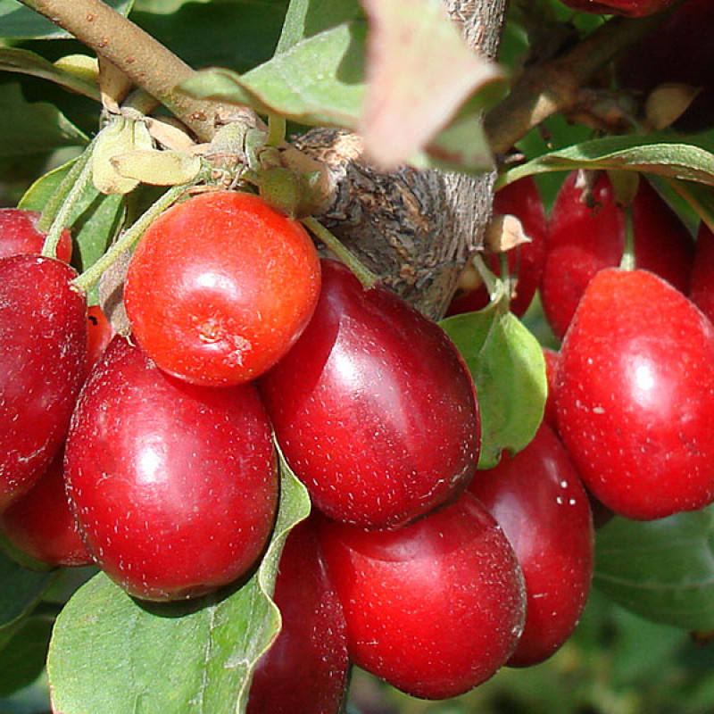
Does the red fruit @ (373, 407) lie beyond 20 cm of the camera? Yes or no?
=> No.
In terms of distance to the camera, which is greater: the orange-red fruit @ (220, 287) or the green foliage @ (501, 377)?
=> The green foliage.
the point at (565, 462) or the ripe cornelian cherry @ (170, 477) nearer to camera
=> The ripe cornelian cherry @ (170, 477).
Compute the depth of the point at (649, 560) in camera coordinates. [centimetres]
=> Around 19.9 cm.
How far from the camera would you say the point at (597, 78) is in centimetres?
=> Around 17.3 cm.
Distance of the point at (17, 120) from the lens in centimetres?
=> Around 17.0 cm.
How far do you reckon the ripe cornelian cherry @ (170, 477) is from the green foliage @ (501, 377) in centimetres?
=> Around 4.5 cm.
